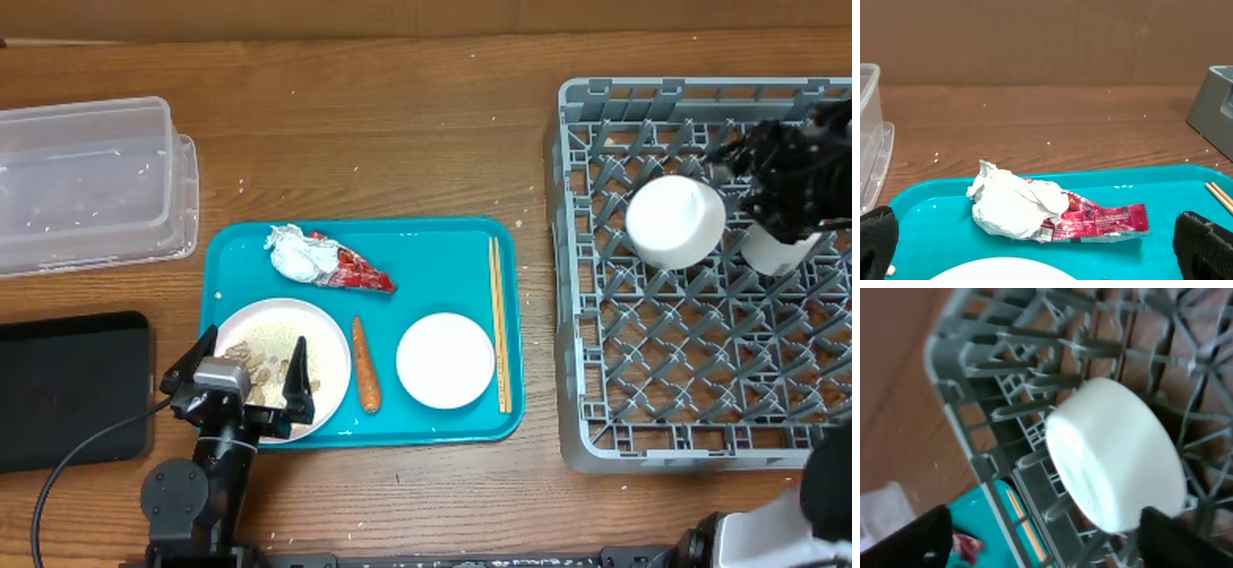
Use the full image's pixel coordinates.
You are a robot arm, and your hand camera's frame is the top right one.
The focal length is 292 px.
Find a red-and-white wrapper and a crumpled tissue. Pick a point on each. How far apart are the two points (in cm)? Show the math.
Red-and-white wrapper: at (1098, 221), depth ~ 28.0 cm
Crumpled tissue: at (1014, 208), depth ~ 27.0 cm
Offset in the image plane ~ 8.2 cm
Depth offset = 28.0 - 27.0 = 1.0 cm
Total distance = sqrt(offset in the image plane**2 + depth offset**2) = sqrt(8.2**2 + 1.0**2) = 8.3 cm
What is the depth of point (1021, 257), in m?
0.268
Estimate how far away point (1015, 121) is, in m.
0.488
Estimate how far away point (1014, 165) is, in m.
0.387
